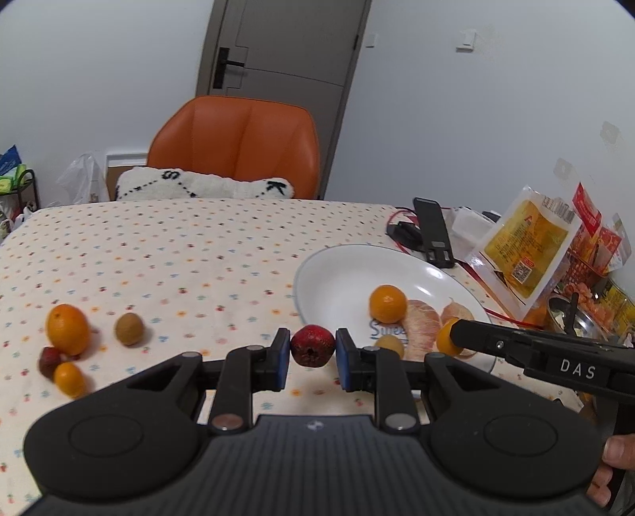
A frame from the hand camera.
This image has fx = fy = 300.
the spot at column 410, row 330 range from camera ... 0.268 metres.
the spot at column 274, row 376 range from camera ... 0.101 metres.
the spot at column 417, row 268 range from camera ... 0.339 metres.
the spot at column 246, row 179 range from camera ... 0.769 metres.
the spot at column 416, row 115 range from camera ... 1.118 metres.
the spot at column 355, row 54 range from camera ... 1.427 metres.
